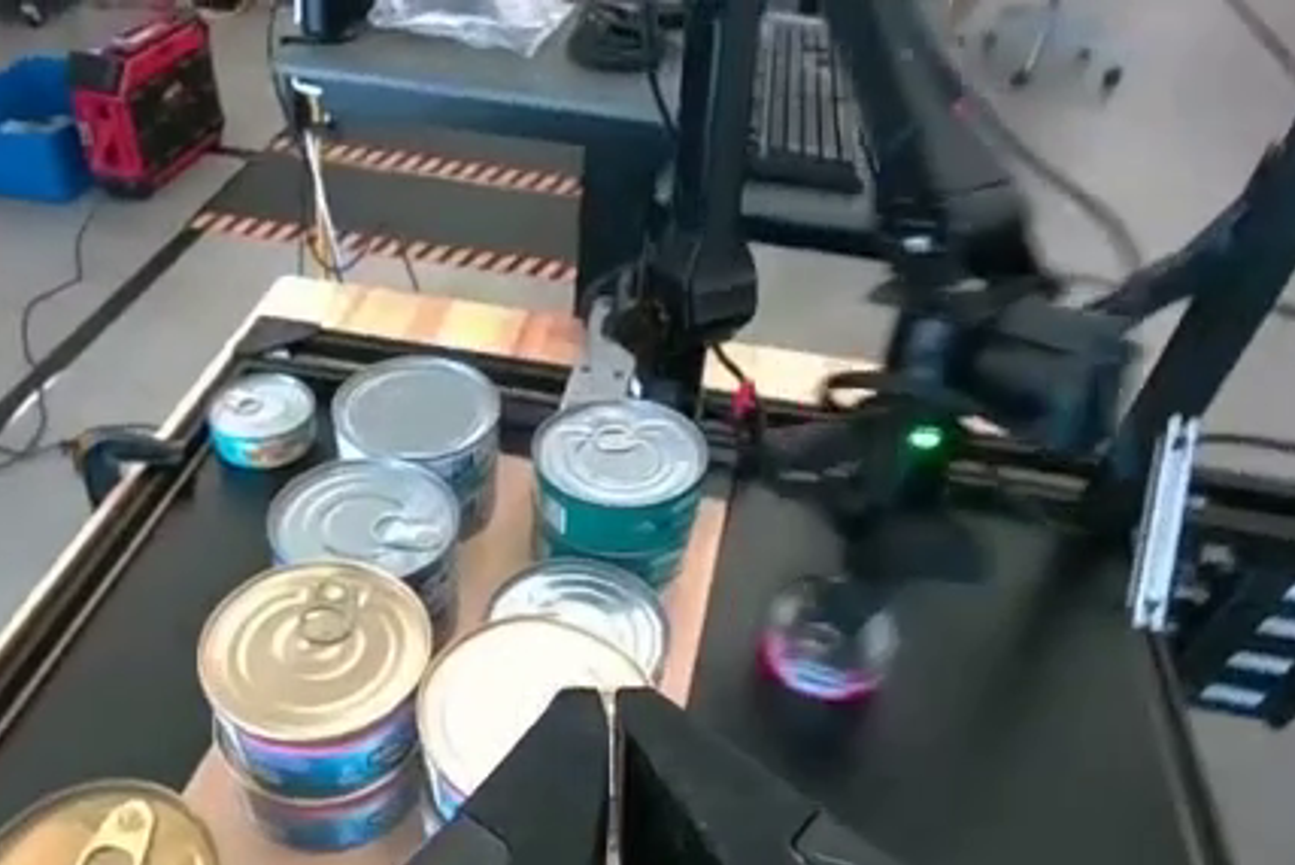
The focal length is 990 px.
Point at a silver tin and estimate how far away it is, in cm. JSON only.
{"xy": [265, 405], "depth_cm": 79.0}
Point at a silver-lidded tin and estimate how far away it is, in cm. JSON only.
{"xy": [413, 411], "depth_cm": 50.4}
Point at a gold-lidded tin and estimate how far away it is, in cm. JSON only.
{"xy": [98, 863], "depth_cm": 32.7}
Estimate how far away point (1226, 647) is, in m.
0.804
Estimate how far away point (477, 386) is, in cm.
51.7
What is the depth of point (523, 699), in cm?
35.4
